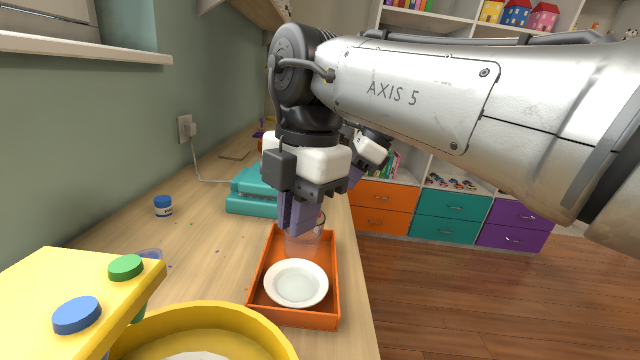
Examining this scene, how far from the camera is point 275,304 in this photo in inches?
15.62

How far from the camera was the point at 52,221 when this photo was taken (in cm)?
42.8

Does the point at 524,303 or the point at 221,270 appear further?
the point at 524,303

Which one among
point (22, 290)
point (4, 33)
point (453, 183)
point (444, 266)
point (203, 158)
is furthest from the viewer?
point (453, 183)

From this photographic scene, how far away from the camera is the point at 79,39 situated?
57.3 cm

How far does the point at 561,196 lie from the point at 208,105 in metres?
1.061

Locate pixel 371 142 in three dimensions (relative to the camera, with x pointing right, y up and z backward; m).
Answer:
(0.097, 0.071, -0.470)

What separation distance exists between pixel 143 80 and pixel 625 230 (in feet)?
2.557

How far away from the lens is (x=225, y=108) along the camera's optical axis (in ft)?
3.758

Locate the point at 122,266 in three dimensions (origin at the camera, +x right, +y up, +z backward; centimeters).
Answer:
(-14.5, -6.4, -18.3)

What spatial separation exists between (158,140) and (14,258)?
0.385m

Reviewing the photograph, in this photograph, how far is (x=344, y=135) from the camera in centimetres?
34.4

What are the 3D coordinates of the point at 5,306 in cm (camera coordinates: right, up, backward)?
(-19.3, -7.8, -15.3)

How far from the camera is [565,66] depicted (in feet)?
0.299

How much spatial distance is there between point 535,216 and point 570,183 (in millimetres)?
2341

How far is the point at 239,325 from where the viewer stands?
0.308 m

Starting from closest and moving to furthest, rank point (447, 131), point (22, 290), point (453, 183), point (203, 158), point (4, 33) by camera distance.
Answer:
point (447, 131) < point (22, 290) < point (4, 33) < point (203, 158) < point (453, 183)

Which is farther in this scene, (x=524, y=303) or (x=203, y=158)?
(x=524, y=303)

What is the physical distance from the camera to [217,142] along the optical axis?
3.628ft

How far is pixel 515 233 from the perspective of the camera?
1.909 m

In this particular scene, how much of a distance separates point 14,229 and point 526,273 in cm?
252.3

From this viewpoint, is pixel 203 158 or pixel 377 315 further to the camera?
pixel 377 315

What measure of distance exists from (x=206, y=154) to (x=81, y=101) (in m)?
0.540
